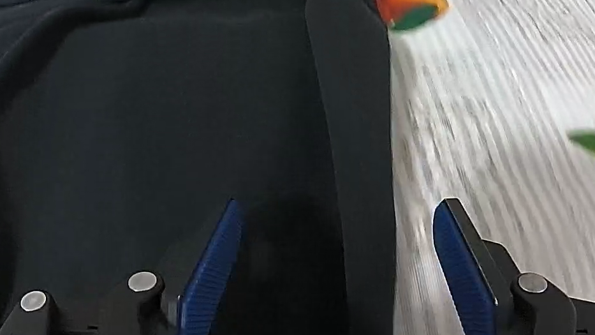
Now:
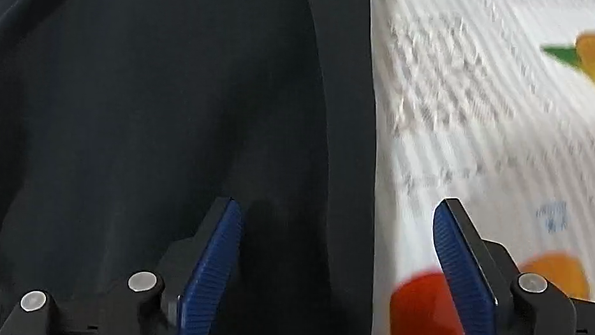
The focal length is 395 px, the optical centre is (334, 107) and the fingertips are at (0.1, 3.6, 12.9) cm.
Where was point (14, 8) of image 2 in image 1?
out of view
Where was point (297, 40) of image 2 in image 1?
[305, 128]
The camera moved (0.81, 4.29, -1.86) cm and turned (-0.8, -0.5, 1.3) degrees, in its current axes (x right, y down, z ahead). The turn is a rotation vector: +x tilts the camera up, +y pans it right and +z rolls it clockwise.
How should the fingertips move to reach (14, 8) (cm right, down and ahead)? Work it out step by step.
Same point in image 1: out of view, so can't triangulate
Depth by eye ≈ 16.4 cm
Right of the camera ≈ -18.2 cm
Down from the camera ≈ -5.6 cm
From the fingertips = (right, down, depth) - fingertips = (-18.2, -5.6, 16.4) - (0.1, 3.6, 12.9) = (-18.3, -9.2, 3.5) cm
Between the fingers? no
